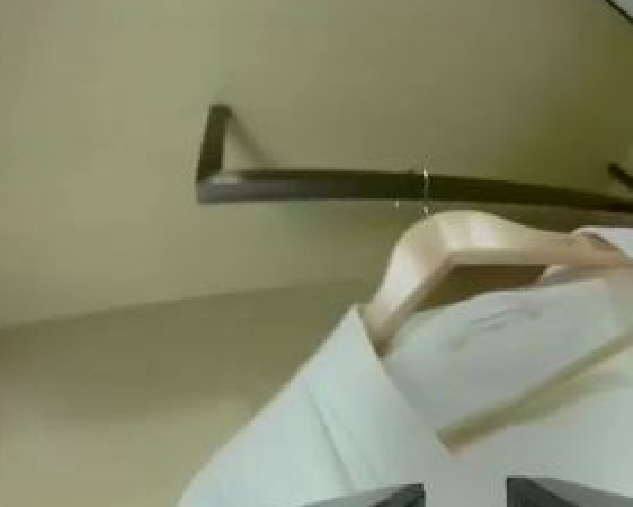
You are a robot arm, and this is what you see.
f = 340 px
How far off is the spot at pixel (571, 154) from whoever took this picture, in m? -> I'd estimate 0.547 m.
Give the depth of the spot at pixel (505, 307) relative to the camera. Measure in m. -> Its depth is about 0.192 m.
If you stretched a string from the spot at pixel (411, 46) straight to the spot at pixel (505, 307), how long would it be, in m? -> Roughly 0.377 m in a straight line.
Based on this photo, what's the distance between the spot at pixel (525, 77) and the spot at pixel (415, 287), in m? -> They're about 0.450 m apart.
In this picture, how far from the camera is the spot at pixel (415, 287), in m? -> I'd say 0.226 m.
From this vantage point, how far off is the spot at pixel (411, 46), in m? -> About 0.413 m from the camera.
